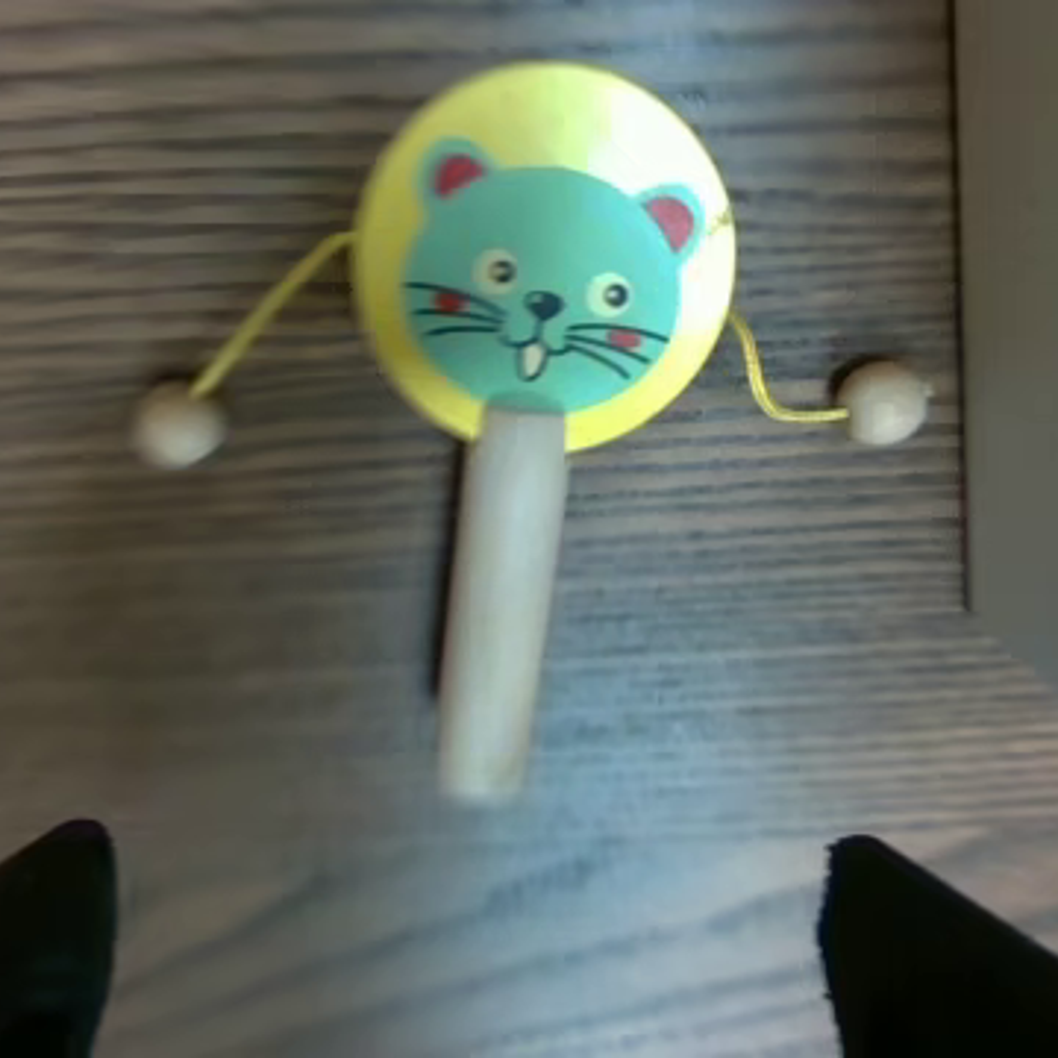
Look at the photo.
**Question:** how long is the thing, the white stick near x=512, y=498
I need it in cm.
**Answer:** 5.8 centimeters

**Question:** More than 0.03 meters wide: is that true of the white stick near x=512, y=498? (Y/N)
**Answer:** N

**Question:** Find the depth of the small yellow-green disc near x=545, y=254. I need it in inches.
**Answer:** 4.9 inches

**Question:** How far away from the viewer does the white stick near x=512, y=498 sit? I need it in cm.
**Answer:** 13.2 centimeters

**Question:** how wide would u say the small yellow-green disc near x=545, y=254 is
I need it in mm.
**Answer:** 49 millimeters

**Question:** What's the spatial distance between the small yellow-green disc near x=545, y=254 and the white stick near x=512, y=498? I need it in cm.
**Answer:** 3.3 centimeters

